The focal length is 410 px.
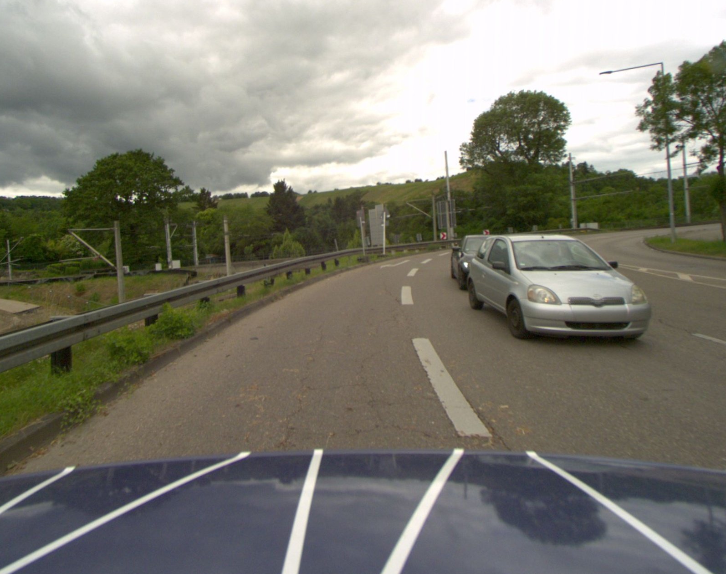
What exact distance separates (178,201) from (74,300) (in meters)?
29.6

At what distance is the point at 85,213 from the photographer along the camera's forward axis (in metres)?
55.9

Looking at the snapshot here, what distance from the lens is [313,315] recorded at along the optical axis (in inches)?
353

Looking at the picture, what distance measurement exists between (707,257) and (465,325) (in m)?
17.8

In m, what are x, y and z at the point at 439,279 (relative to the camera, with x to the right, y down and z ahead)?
(2.66, -0.31, 15.39)

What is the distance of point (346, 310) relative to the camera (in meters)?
9.81

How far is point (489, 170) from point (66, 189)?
70747 millimetres

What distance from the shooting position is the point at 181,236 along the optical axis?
74871mm

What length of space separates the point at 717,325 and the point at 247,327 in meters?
8.32

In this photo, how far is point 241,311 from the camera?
8862 mm

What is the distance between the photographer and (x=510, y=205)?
72151mm

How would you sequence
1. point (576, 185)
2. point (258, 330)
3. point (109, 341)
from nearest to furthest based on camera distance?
point (109, 341) → point (258, 330) → point (576, 185)

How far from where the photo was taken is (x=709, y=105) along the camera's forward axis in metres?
19.0

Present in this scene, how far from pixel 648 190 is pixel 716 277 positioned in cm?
7337

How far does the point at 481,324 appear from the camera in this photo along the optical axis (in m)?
8.20

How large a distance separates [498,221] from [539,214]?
22.1 ft

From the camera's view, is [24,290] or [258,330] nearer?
[258,330]

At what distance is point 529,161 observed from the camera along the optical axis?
7329 centimetres

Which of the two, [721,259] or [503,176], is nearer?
[721,259]

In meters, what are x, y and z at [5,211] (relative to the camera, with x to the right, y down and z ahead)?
(-67.52, -14.02, 70.03)

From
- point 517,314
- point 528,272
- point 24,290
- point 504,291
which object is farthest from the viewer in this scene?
point 24,290

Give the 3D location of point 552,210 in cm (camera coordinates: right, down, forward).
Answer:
(3046, -1275, 7080)

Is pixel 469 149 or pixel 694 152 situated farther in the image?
pixel 469 149
